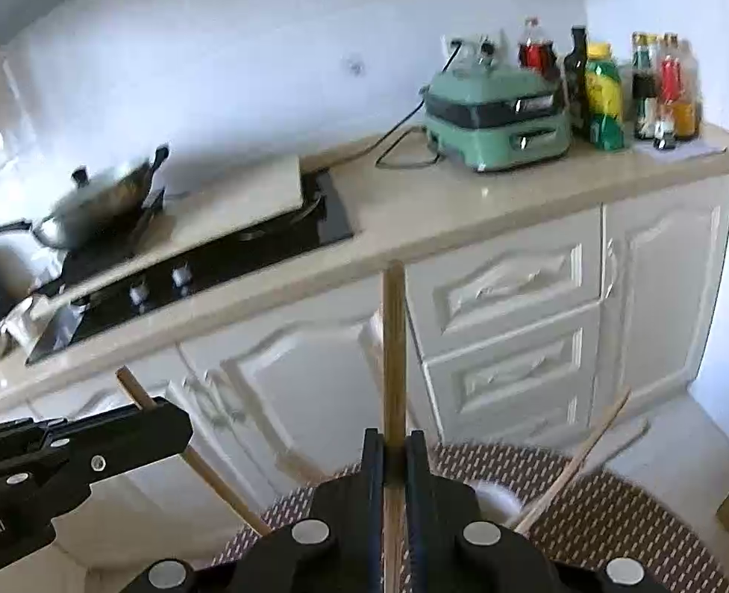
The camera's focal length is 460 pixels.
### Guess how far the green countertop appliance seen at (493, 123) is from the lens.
794 millimeters

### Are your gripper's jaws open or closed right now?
They are closed around a wooden stick.

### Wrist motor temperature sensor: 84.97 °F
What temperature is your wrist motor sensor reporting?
The wrist motor sensor reports 84.97 °F.

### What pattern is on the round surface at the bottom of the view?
Small white marks on brown

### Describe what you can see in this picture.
Your gripper holds an upright wooden stick above a round patterned surface, in a kitchen with white cabinets, a beige counter, a pan on a black stove, a green appliance and several bottles.

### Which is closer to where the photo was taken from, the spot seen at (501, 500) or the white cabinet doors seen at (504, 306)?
the spot seen at (501, 500)

